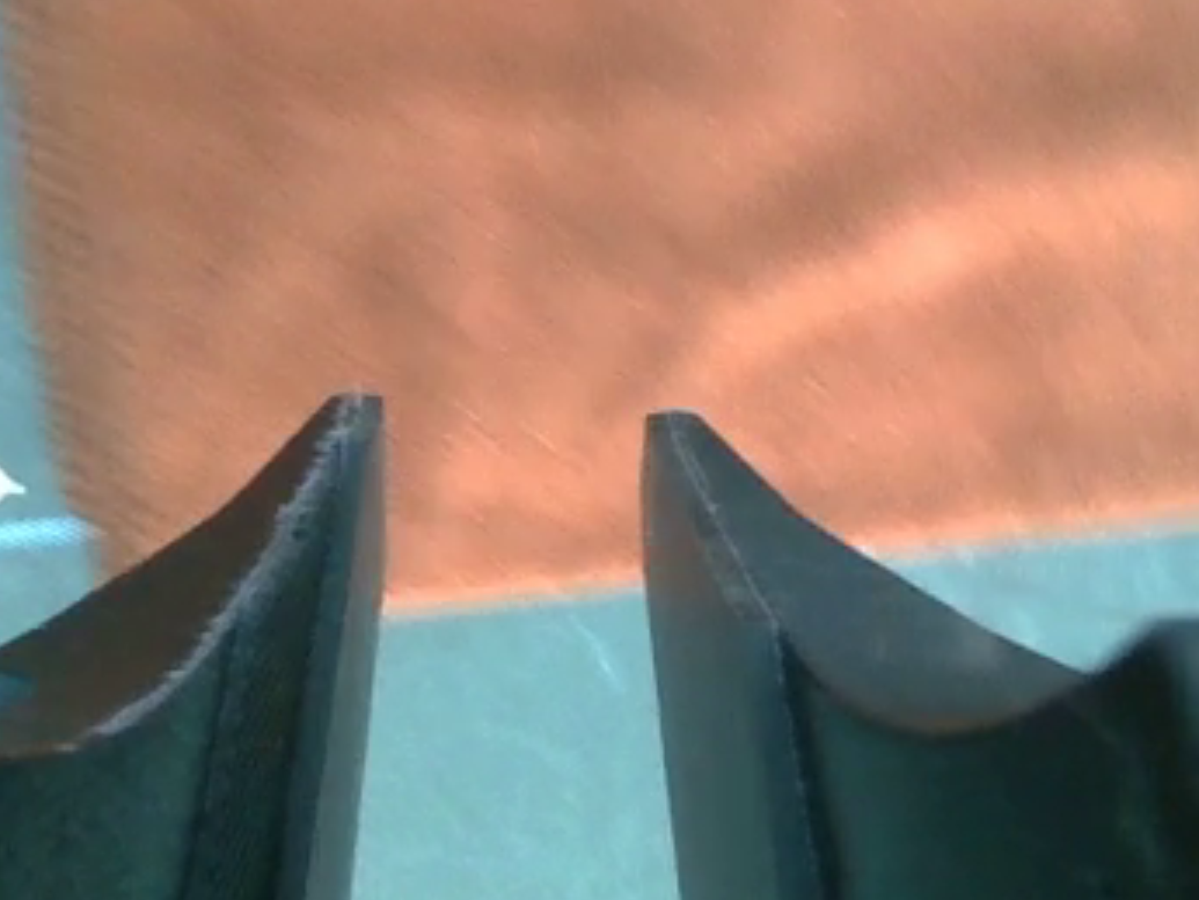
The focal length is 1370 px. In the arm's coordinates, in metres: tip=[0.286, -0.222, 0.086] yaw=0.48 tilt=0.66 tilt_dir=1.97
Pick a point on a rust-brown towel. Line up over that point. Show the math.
Rust-brown towel: pixel (1030, 50)
Going straight down, the gripper lands at: (490, 306)
Offset right in the image ≈ 0.080 m
Offset up in the image ≈ 0.039 m
Image right, in the arm's axes = (cos(yaw), sin(yaw)) = (cos(0.48), sin(0.48)) = (0.887, 0.462)
Image up, in the arm's axes = (-sin(yaw), cos(yaw)) = (-0.462, 0.887)
Move = offset right * image right + offset up * image up = 0.080 * (0.887, 0.462) + 0.039 * (-0.462, 0.887) = (0.053, 0.072) m
Target = tip + move = (0.286, -0.222) + (0.053, 0.072) = (0.339, -0.150) m
Distance to move = sqrt(0.053^2 + 0.072^2) = 0.089 m
Lined up before the move (within 0.02 m)? 0.089 >= 0.02, so no
